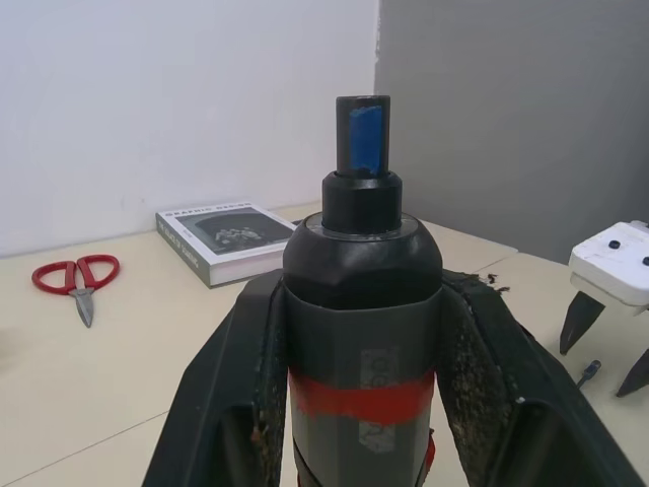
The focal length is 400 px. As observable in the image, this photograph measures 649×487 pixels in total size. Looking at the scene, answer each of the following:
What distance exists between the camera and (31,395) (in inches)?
10.84

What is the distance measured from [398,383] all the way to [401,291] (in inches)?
0.75

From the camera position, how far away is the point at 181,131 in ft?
1.964

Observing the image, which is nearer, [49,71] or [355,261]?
[355,261]

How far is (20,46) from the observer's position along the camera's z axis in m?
0.454

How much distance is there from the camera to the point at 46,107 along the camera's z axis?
48.4cm

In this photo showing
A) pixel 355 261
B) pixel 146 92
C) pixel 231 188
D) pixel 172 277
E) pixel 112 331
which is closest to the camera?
pixel 355 261

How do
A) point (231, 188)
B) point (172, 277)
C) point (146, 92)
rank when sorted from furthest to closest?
point (231, 188) → point (146, 92) → point (172, 277)

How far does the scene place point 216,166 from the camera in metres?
0.654

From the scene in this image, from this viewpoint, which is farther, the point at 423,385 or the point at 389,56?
the point at 389,56

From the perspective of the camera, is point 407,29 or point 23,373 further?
point 407,29

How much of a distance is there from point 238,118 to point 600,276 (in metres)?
0.568

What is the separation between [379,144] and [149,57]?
0.578m

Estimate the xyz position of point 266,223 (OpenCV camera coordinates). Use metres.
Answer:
(-0.084, -0.031, 0.580)

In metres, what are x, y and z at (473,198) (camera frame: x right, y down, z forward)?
(0.268, -0.086, 0.733)

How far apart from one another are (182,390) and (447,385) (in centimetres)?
5.0

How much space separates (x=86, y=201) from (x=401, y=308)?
1.907ft

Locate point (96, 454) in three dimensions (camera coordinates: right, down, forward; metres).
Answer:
(-0.132, 0.121, 0.232)

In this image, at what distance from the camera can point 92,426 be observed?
25.1cm

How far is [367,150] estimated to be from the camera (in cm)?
7.6

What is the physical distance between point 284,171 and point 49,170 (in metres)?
0.367

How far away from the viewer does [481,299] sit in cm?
7.5

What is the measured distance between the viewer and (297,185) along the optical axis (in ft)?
2.547
